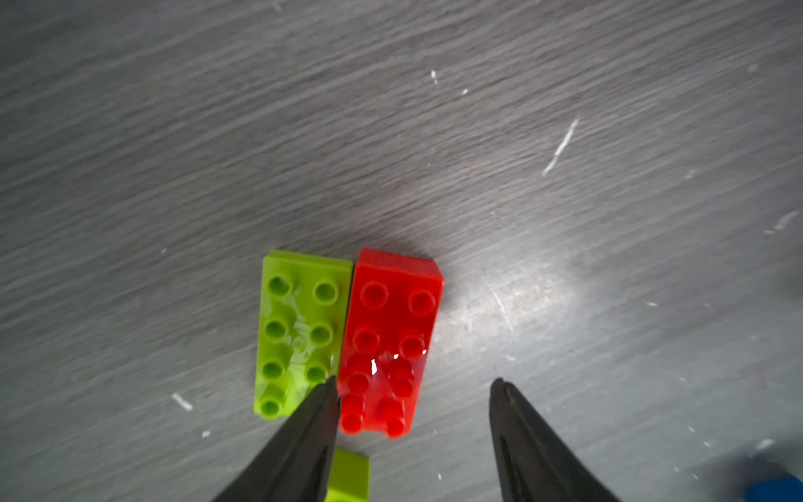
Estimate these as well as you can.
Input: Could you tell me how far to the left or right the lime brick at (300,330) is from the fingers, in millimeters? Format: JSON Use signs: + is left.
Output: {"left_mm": 40}
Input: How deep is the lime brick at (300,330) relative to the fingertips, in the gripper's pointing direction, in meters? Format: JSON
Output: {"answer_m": 0.016}
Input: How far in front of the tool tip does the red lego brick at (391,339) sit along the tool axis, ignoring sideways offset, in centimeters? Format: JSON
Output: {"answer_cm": 1.0}
